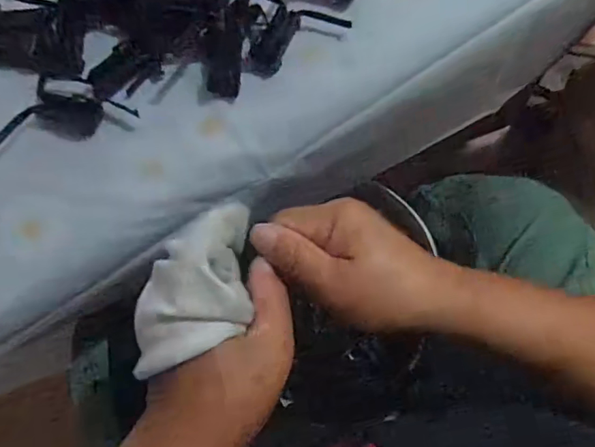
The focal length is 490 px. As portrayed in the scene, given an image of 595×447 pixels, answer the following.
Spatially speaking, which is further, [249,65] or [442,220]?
[442,220]

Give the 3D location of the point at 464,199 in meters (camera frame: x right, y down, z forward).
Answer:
(0.192, -0.027, 0.550)

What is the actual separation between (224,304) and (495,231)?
1.152 ft

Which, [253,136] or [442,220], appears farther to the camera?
[442,220]

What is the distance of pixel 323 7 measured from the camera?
0.360 metres

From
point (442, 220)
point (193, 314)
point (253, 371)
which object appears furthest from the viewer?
point (442, 220)

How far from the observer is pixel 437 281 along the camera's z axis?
0.807ft

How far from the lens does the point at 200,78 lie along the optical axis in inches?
14.03

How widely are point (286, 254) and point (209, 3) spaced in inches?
7.85

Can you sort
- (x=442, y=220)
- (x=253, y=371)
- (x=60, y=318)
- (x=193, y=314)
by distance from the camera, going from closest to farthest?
(x=193, y=314)
(x=253, y=371)
(x=60, y=318)
(x=442, y=220)

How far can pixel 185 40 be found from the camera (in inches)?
14.14

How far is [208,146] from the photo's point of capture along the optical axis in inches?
13.50

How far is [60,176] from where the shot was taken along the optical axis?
34.9 cm

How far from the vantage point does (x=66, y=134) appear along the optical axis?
0.358 m

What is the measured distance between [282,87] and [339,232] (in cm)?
14.5

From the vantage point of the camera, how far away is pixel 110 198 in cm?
34.2

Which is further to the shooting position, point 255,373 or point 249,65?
point 249,65

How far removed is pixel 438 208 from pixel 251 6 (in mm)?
338

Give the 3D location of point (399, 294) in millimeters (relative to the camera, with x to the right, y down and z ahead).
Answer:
(52, 36, 241)

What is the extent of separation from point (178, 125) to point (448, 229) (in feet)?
1.101

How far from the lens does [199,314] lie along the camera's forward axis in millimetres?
215

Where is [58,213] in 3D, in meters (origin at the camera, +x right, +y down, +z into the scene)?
(-0.155, -0.005, 0.341)

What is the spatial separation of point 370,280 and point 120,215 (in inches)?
7.18
